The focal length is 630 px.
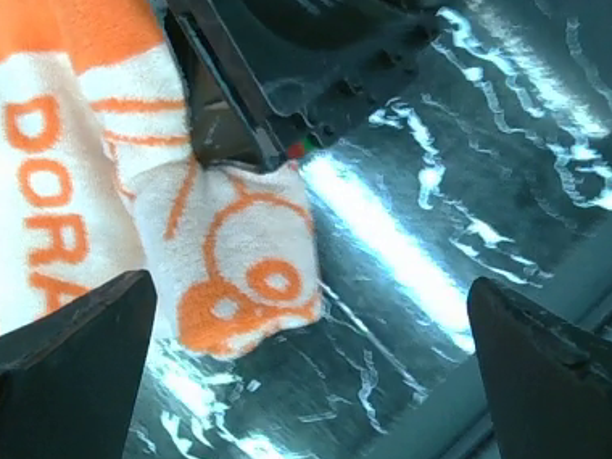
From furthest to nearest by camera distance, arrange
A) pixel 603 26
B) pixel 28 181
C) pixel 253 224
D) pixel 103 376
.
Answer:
1. pixel 603 26
2. pixel 28 181
3. pixel 253 224
4. pixel 103 376

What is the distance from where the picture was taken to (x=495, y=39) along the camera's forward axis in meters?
0.311

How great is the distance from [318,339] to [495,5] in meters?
0.189

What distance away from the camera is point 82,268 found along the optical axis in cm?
29.1

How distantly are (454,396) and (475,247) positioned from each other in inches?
3.04

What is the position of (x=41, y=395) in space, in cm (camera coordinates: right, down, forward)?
(-3.8, 2.4, 9.2)

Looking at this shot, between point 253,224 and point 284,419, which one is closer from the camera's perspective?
point 253,224

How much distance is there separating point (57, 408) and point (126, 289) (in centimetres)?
3.8

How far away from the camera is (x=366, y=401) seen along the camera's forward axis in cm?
31.7

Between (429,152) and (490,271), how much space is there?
68mm

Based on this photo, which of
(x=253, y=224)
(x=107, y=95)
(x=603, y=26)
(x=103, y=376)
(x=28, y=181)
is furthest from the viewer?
(x=603, y=26)

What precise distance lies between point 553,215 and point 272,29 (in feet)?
0.686

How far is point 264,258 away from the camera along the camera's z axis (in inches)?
10.21

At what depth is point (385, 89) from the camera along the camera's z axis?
19.4 centimetres

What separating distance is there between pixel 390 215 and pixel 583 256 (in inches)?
4.07

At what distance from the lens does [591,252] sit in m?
0.320

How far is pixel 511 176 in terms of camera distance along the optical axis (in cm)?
31.5

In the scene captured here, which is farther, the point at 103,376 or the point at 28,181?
the point at 28,181

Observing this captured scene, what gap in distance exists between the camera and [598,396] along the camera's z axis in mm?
84

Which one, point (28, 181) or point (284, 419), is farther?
point (284, 419)

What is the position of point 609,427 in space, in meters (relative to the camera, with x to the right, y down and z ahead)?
(0.039, 0.026, 0.081)

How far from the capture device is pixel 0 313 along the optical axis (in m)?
0.288

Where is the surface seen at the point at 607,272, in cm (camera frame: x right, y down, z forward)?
(15.7, 2.3, 32.3)
